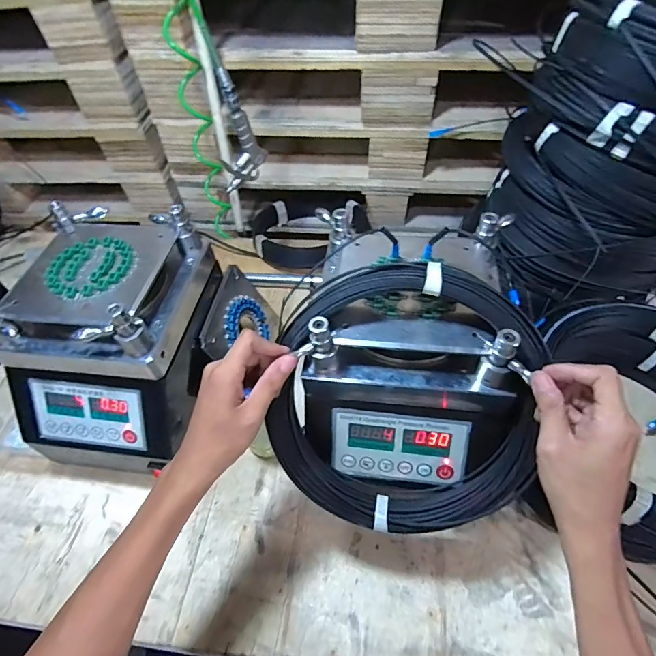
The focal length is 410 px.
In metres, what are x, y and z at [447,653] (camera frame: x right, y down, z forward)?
(0.137, 0.373, 0.467)

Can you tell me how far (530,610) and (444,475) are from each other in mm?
199

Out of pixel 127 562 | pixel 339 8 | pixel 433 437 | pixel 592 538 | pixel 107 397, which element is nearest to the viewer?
pixel 592 538

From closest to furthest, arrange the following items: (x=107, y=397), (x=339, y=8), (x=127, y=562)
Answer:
(x=127, y=562)
(x=107, y=397)
(x=339, y=8)

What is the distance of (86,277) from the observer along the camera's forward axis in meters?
0.498

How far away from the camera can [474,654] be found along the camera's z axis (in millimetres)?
464

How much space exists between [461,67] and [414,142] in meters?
0.150

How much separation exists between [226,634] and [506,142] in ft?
2.612

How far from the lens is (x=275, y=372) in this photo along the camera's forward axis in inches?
15.08

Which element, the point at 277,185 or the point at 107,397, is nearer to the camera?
the point at 107,397

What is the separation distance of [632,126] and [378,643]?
2.228 feet

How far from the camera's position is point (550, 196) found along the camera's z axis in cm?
57.8

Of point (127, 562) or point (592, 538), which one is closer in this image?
point (592, 538)

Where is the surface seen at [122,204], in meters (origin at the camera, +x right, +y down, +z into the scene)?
(-0.545, -0.326, 1.083)

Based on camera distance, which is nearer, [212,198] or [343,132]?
[343,132]

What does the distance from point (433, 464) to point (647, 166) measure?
44.3 centimetres

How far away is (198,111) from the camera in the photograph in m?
0.812

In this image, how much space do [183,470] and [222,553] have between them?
0.264 metres

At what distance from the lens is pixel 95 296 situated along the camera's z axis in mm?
483

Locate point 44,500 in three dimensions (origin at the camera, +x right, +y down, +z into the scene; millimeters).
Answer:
(-425, 258, 612)

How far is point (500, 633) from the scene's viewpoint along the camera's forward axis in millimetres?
473

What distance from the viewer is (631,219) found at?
0.541 meters

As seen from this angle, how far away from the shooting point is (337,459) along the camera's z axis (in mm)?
485
